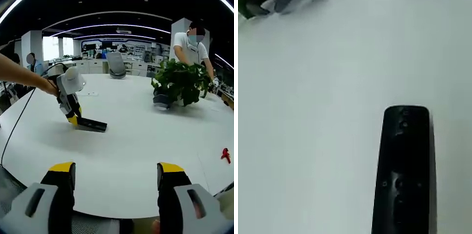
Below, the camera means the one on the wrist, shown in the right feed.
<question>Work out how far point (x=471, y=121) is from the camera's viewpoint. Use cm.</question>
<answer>roughly 15.4cm</answer>
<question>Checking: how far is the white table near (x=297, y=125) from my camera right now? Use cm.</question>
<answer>roughly 19.5cm</answer>
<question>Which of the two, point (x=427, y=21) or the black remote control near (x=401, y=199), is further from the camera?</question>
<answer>point (x=427, y=21)</answer>
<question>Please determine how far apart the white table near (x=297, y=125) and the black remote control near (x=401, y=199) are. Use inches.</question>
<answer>roughly 5.1in</answer>
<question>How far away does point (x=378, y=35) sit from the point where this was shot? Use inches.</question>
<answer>roughly 9.1in</answer>
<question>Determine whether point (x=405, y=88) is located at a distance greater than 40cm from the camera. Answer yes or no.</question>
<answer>no</answer>
